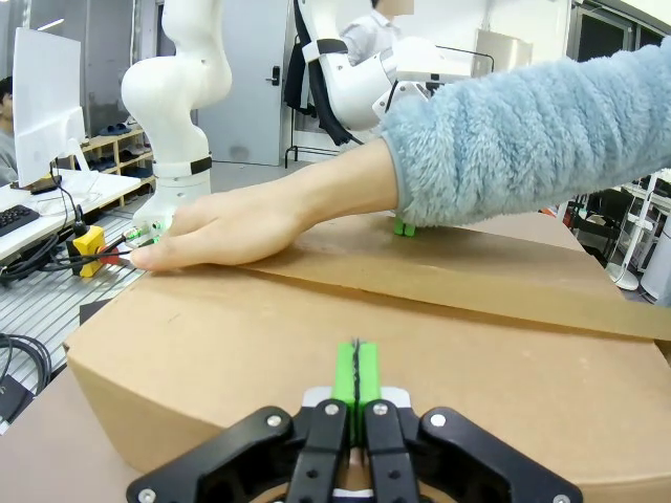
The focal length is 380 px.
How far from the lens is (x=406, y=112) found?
23.9 centimetres

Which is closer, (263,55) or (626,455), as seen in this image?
(626,455)

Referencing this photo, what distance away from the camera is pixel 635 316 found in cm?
20.5

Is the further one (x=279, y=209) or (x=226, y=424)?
(x=279, y=209)

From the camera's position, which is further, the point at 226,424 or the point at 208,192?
the point at 208,192

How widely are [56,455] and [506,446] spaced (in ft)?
0.936

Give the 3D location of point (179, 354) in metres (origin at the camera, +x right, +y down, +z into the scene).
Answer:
(-0.075, 0.045, 0.165)

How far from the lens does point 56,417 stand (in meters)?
0.218

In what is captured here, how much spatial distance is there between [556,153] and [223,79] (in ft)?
2.087

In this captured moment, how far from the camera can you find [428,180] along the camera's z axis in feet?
0.769

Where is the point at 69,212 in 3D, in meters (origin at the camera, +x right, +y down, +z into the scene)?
(-0.655, -0.120, 0.750)

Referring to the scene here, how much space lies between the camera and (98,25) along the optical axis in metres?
2.248

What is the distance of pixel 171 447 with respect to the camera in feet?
0.519

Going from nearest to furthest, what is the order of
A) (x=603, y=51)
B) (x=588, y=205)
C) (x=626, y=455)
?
1. (x=626, y=455)
2. (x=588, y=205)
3. (x=603, y=51)

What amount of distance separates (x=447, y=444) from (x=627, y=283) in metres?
3.181

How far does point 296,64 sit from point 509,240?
372.2cm

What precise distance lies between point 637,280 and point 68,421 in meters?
3.505

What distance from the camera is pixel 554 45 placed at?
9.851 ft

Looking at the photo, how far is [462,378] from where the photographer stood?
0.534 ft

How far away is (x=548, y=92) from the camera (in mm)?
220

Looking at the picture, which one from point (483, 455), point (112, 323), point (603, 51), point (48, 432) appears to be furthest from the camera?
point (603, 51)

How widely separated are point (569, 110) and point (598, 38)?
436.6cm

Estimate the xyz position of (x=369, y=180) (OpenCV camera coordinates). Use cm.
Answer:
(2.2, -5.2, 24.0)
